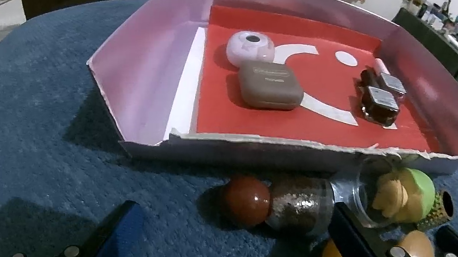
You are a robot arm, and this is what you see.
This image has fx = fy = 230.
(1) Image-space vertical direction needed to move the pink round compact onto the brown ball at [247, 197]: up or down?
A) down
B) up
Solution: A
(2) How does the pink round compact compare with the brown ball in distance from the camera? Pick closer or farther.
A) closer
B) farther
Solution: B
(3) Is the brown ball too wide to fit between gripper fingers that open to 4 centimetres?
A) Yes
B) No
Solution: B
